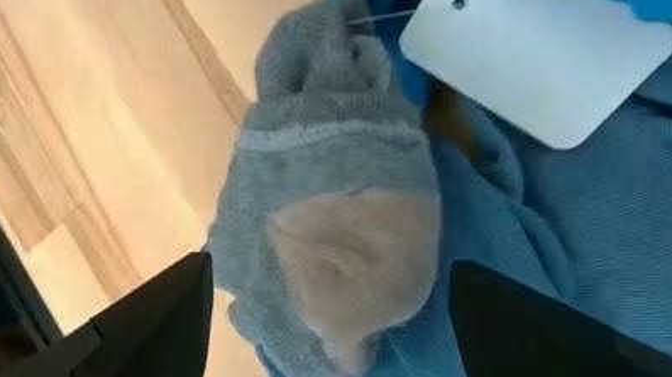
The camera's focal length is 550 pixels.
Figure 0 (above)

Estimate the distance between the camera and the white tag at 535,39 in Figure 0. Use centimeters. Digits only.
12.3
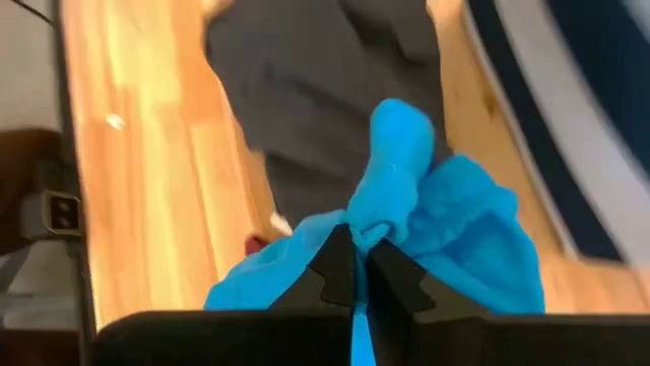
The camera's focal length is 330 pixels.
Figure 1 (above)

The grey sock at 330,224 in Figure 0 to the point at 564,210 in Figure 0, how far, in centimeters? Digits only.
6.0
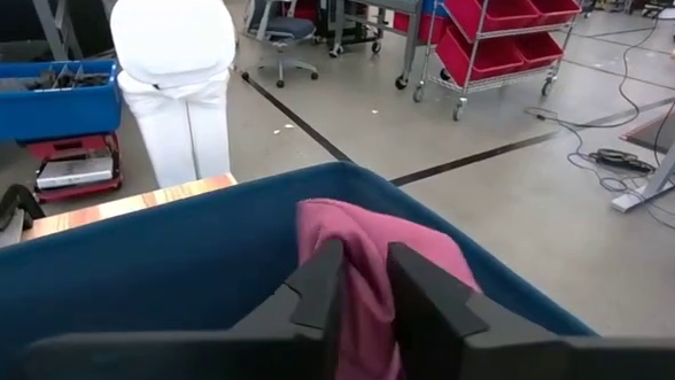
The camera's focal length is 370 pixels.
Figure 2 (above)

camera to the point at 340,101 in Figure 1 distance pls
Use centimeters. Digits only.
30.8
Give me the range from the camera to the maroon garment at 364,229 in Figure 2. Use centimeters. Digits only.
11.0
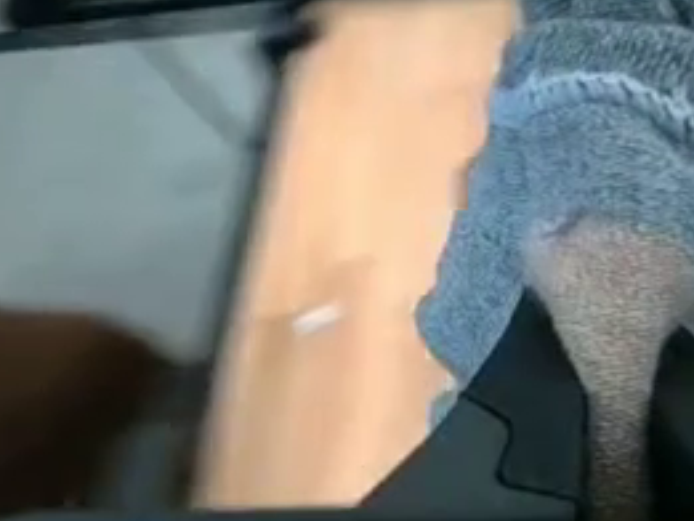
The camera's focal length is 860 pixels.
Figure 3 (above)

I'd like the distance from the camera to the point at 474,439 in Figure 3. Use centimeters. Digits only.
6.9
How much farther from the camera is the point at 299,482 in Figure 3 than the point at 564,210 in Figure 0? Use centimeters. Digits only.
36.1
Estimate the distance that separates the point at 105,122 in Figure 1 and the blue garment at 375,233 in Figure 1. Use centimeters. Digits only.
43.6
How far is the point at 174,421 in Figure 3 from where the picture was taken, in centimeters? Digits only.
49.1
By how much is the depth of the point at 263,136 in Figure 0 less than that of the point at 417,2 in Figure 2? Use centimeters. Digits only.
278.4
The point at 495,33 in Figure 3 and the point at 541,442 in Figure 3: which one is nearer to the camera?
point at 541,442 in Figure 3
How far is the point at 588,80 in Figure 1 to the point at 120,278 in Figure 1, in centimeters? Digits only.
48.0
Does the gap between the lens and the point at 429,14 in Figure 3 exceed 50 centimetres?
Yes.
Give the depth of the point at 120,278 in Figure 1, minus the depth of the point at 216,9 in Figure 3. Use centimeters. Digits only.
-39.4
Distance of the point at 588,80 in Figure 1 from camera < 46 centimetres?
Yes.
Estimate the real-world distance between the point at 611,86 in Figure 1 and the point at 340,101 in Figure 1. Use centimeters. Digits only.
20.1
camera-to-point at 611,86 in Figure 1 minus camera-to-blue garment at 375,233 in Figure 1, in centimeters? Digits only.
12.8
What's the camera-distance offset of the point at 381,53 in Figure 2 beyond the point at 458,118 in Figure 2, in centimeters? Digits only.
135.9
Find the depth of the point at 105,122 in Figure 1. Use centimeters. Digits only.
40.7
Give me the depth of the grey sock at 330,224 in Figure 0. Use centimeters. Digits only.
11.7
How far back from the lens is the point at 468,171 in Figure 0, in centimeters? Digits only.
13.9
